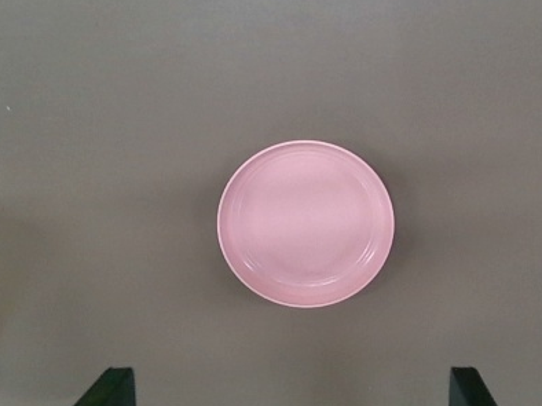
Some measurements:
Give me the depth of the point at (534, 289). Don't use digits.
Sixty-two centimetres.

How far does the camera sit from the point at (33, 17)? Don't use digits.
Fifty-eight centimetres.

What depth would a depth sensor at the camera report for the point at (387, 80)? Don't use digits.
Fifty-seven centimetres.

Which is further off, the point at (293, 328) or the point at (471, 63)?
The point at (293, 328).

How far does the point at (129, 176) sit from the point at (293, 328)? Don't use digits.
Twenty-seven centimetres.

If I'm looking through this camera, how far away is the point at (129, 176)? Don't use digits.
Sixty-three centimetres.

Distance, the point at (471, 63) to the point at (33, 17)? Don't use digits.
Forty-seven centimetres.

Distance of the point at (495, 377) from the lens? Don't use digits.
Sixty-six centimetres.

